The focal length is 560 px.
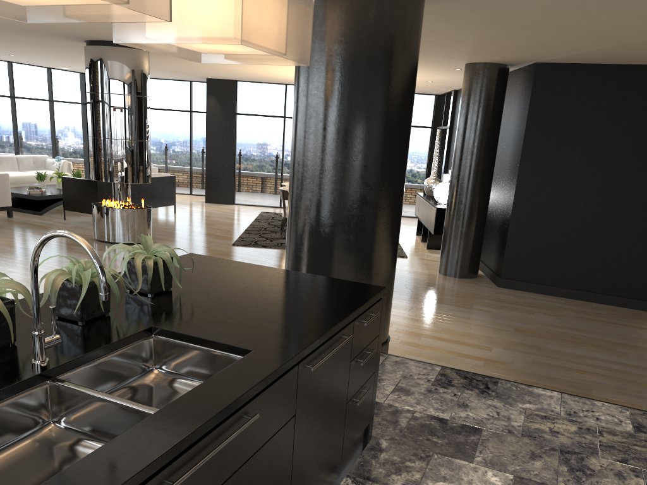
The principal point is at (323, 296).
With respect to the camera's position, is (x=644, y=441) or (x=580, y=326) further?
(x=580, y=326)

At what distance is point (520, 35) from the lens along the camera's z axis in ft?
16.4

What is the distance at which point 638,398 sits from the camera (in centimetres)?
426

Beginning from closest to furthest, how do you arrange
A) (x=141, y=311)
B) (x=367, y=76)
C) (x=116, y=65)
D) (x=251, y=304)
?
1. (x=141, y=311)
2. (x=251, y=304)
3. (x=367, y=76)
4. (x=116, y=65)

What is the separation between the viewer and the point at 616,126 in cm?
634

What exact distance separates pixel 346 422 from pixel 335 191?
1.82 metres

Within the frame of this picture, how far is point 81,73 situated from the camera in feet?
43.8

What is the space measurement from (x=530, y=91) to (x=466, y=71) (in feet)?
2.88

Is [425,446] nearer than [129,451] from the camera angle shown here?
No

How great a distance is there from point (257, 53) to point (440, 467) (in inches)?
82.6

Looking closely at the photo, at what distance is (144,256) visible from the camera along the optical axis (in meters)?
2.29

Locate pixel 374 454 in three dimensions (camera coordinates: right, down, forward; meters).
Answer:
(0.26, 0.81, 2.86)

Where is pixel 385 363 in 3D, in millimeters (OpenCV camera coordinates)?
(447, 485, 4008)

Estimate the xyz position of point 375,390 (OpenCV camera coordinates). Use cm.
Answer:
(27, 49, 290)

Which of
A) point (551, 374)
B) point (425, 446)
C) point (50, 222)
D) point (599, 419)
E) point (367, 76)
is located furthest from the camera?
point (50, 222)

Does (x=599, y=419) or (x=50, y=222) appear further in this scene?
(x=50, y=222)

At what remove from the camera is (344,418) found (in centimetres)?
248

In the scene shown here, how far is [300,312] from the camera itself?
2292 mm

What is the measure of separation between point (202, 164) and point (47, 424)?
1310 centimetres

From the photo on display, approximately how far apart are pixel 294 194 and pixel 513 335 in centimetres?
283

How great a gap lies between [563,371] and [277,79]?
29.4ft

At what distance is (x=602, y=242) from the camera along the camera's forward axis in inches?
263

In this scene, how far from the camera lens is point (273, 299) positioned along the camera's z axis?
2.44 meters
